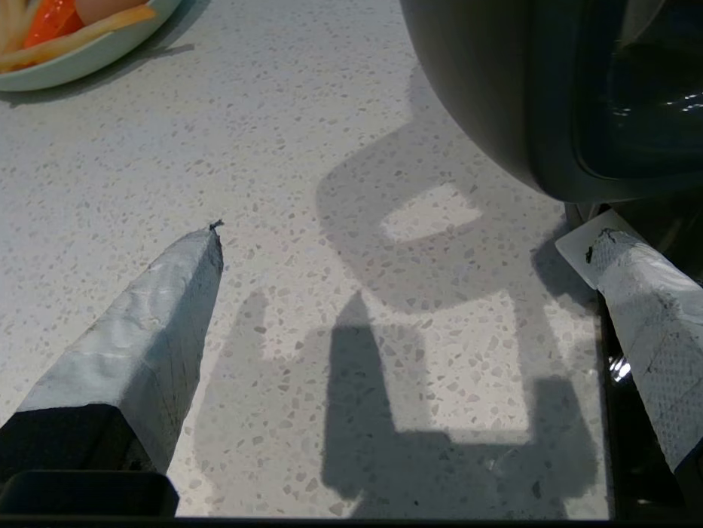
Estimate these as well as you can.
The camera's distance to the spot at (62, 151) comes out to 11.7 inches.
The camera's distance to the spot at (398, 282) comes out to 8.0 inches.
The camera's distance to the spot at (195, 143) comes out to 10.8 inches.
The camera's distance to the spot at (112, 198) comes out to 10.5 inches.
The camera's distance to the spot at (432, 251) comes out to 8.1 inches.
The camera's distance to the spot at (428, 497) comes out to 6.3 inches.
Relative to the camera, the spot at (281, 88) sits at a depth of 11.1 inches.
